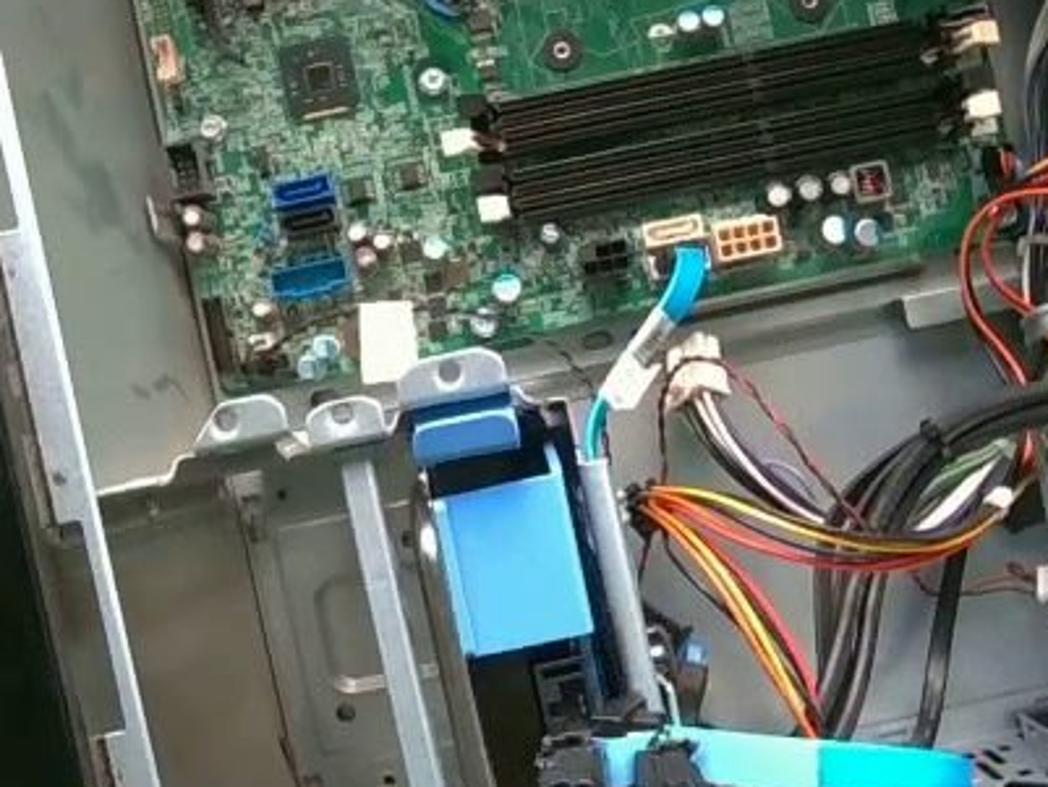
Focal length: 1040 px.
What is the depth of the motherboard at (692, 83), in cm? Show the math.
Physical size ~ 24.0 cm
Edges: (152, 83), (989, 83)
Size in the image = 989 - 152 = 837 px
Distance = focal length * physical size / size in the image = 1040 * 24.0 / 837 = 29.8 cm
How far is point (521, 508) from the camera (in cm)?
16.4
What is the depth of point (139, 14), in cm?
30.3
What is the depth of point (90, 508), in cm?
15.3
